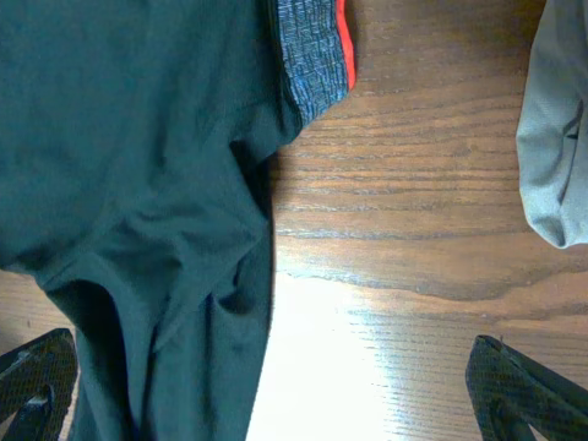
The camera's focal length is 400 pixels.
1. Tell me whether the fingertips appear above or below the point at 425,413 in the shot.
Above.
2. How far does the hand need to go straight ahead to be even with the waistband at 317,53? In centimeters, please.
Roughly 16.2cm.
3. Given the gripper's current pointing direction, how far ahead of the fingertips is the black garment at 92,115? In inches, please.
Roughly 8.4in.
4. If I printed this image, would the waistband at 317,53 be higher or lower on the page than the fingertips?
Higher.
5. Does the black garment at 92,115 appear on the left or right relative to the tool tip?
Left.
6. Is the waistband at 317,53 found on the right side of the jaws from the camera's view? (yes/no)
Yes.
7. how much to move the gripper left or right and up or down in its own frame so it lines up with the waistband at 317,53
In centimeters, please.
Right: 2.4cm, up: 6.3cm.
